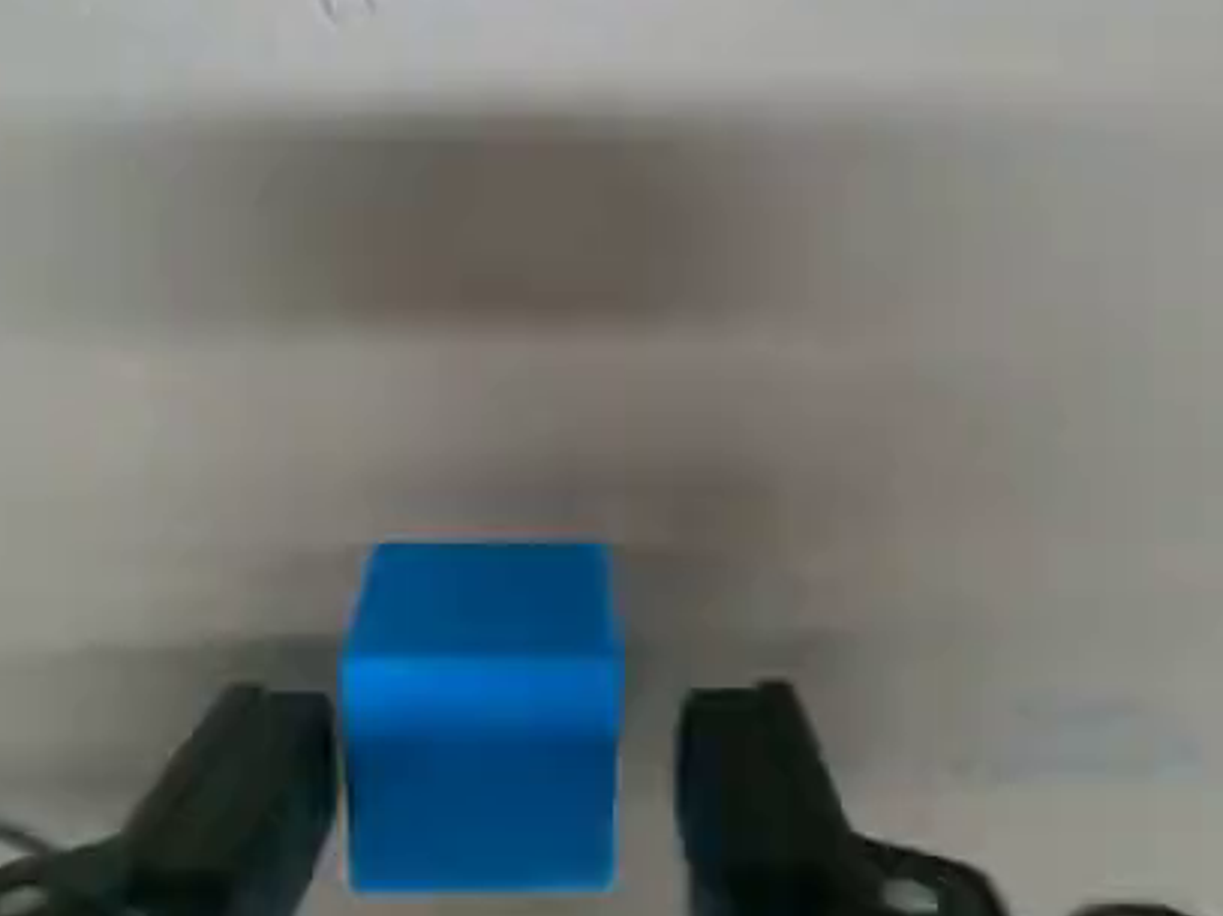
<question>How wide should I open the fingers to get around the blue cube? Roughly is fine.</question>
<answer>Roughly 34mm.</answer>
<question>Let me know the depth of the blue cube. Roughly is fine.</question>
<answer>It's 140mm away.</answer>
